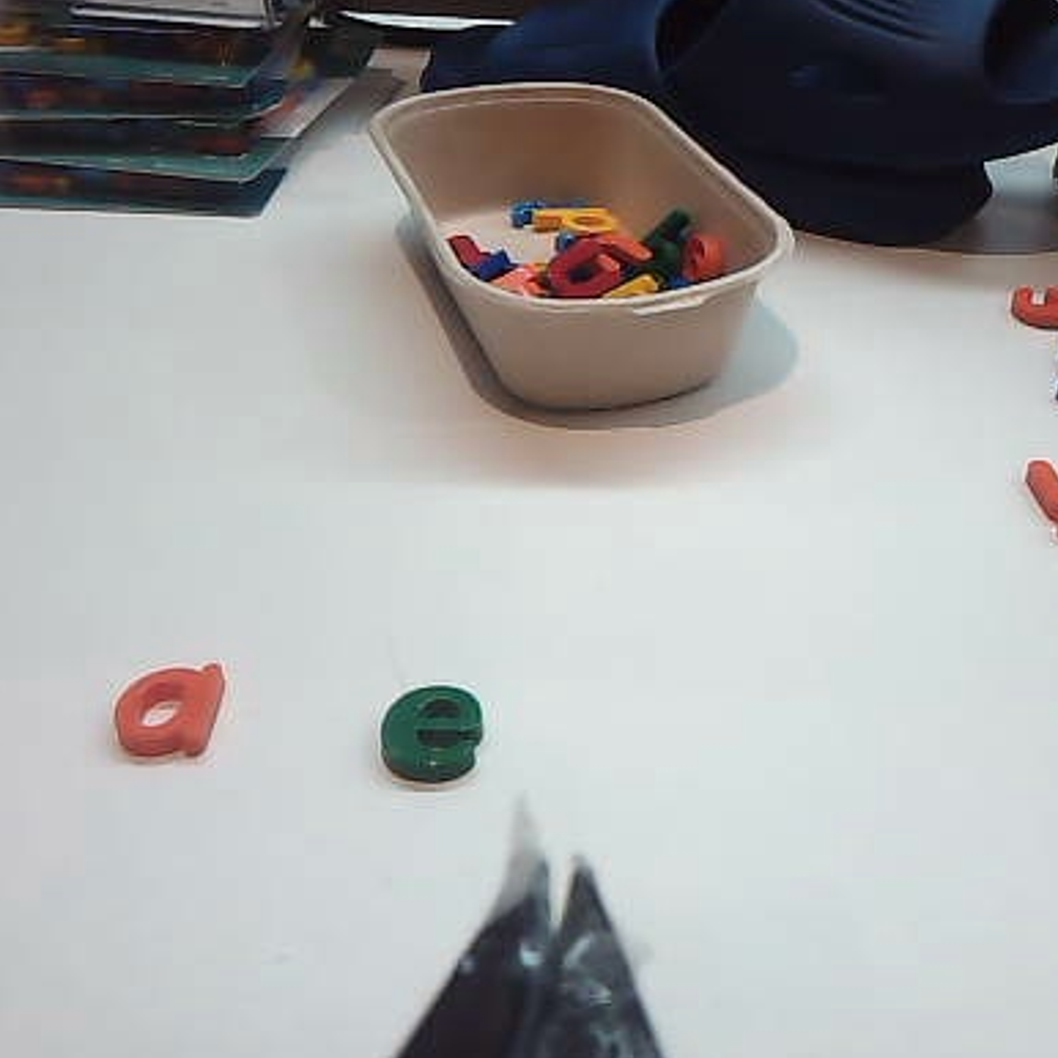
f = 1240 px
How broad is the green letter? I'd estimate 2.3 cm.
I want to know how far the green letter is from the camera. That's 27.9 cm.
